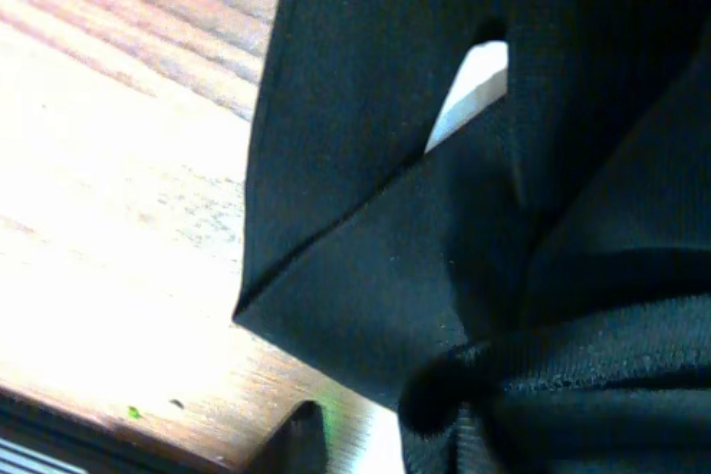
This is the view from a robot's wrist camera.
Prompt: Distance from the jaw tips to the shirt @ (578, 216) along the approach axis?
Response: About 3.3cm

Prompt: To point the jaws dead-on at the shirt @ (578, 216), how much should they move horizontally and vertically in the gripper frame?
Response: Right 4.5cm, then up 3.3cm

